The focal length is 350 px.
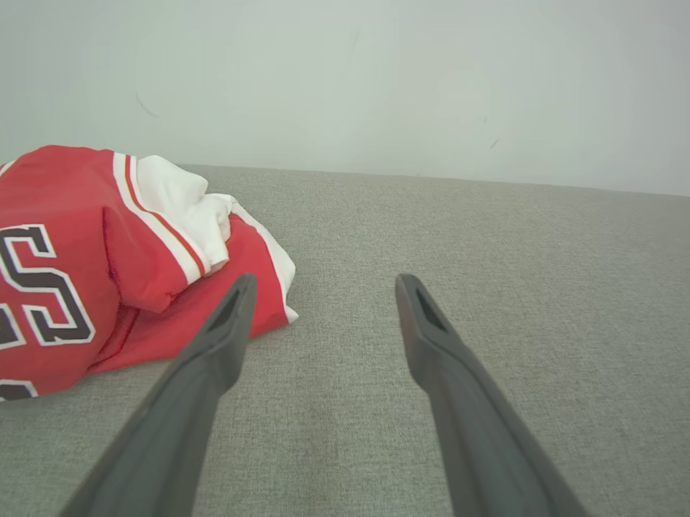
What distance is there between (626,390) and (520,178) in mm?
501

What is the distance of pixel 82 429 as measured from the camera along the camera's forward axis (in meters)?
0.171

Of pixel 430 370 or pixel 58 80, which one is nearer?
pixel 430 370

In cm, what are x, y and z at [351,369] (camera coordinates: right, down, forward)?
(0.4, 6.6, 21.1)

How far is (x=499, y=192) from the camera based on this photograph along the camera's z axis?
0.424 m

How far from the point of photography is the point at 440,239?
0.317 metres

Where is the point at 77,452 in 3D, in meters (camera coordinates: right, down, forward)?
(-0.133, 0.097, 0.164)

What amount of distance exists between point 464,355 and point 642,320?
0.282 meters

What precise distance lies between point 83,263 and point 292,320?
0.115 metres

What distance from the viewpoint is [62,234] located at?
151mm

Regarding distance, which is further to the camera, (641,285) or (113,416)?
(641,285)

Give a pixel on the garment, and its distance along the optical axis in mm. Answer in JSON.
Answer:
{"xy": [28, 286], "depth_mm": 143}

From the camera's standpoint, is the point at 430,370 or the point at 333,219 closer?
the point at 430,370

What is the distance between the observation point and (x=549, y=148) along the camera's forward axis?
0.620 metres

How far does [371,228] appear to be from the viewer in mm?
320

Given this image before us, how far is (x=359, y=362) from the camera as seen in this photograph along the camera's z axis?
0.215 metres

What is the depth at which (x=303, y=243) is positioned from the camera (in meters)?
0.292

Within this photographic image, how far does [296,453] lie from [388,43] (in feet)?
1.686
